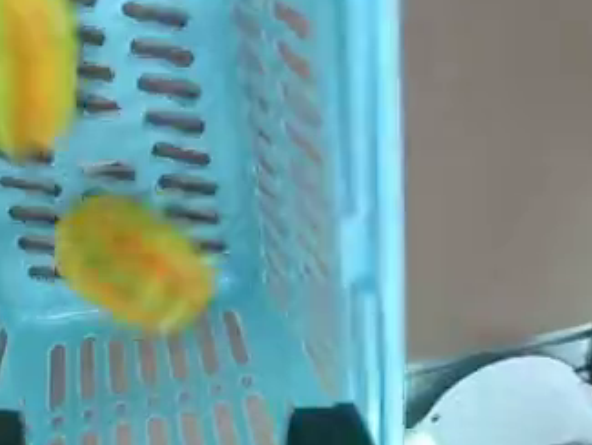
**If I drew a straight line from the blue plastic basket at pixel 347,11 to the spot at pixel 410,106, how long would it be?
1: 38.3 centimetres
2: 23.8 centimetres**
2

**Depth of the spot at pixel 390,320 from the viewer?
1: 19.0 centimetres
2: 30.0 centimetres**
2

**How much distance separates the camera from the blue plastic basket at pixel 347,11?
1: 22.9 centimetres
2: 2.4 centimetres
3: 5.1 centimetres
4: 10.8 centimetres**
1

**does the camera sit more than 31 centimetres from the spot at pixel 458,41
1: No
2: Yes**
2

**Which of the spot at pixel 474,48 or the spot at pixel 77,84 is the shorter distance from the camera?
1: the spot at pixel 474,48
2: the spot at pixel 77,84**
2

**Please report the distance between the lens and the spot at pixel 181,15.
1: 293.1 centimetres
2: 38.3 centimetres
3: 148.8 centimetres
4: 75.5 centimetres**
2

